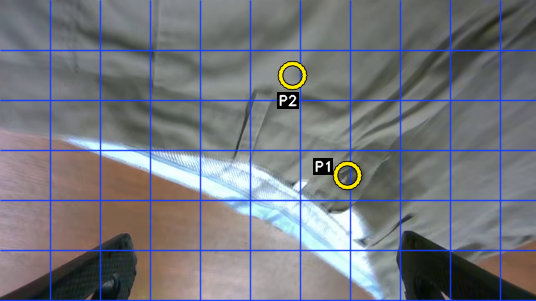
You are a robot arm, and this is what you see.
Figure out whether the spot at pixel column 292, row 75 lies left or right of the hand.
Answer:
right
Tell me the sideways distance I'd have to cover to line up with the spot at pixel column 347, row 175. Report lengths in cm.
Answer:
right: 6.6 cm
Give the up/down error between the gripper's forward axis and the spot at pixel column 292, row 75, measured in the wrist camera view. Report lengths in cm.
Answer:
up: 3.8 cm
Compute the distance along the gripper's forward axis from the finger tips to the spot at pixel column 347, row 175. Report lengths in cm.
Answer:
12.4 cm
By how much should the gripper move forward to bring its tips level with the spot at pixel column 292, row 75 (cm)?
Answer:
11.0 cm
